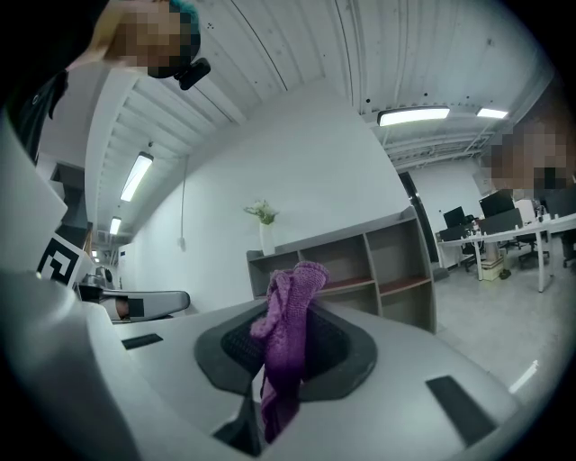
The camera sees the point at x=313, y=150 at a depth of 0.85 m.
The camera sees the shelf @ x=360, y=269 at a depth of 0.65 m.
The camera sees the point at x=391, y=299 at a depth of 0.56 m.
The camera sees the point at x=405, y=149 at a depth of 2.09 m.
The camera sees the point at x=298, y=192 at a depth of 0.84 m.
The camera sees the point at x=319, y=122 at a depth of 0.87 m.
